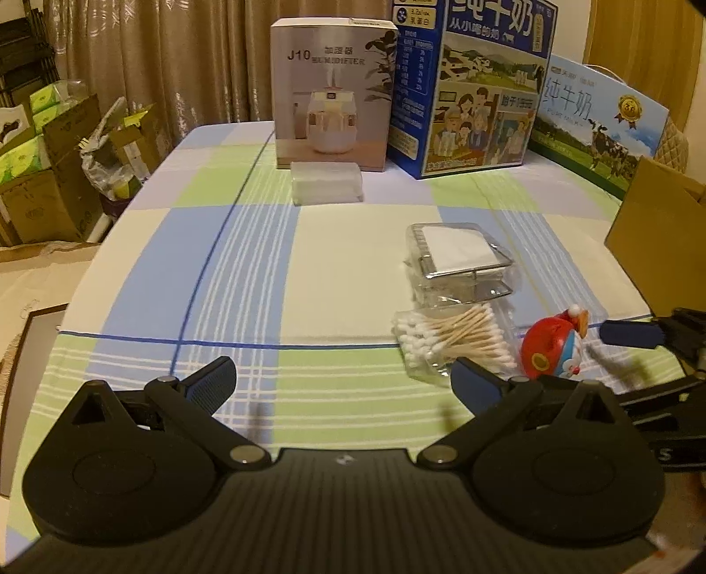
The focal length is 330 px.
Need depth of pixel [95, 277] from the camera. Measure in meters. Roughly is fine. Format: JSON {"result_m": 0.24}
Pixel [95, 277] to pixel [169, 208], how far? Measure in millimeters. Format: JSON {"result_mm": 114}
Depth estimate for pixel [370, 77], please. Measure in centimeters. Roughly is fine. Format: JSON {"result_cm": 30}
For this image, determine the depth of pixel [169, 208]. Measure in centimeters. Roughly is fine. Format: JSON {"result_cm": 32}
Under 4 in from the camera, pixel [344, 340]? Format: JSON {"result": false}
